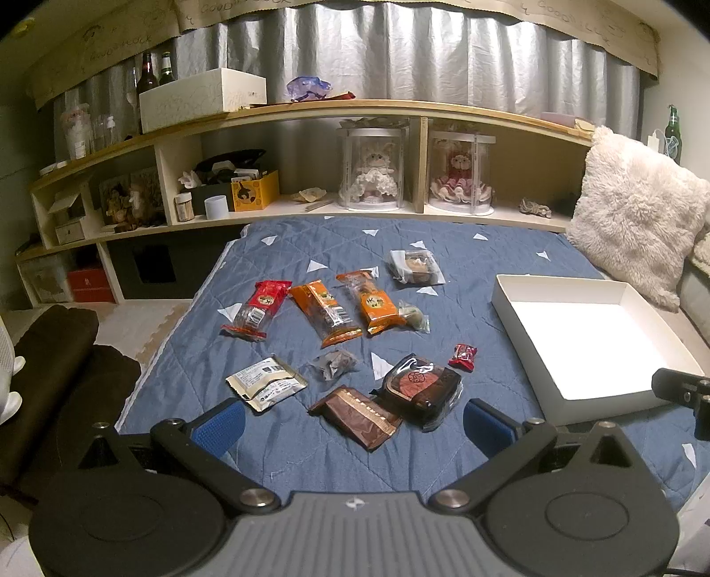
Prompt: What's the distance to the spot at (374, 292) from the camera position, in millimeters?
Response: Approx. 501 mm.

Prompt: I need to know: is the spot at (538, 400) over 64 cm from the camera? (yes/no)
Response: No.

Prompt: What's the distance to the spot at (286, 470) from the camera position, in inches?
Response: Approx. 11.4 in.

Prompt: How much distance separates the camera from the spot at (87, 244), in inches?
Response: Approx. 34.1 in.

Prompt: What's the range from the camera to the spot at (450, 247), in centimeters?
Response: Approx. 66.9 cm.

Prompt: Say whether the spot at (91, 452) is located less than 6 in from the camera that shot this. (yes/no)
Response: Yes.

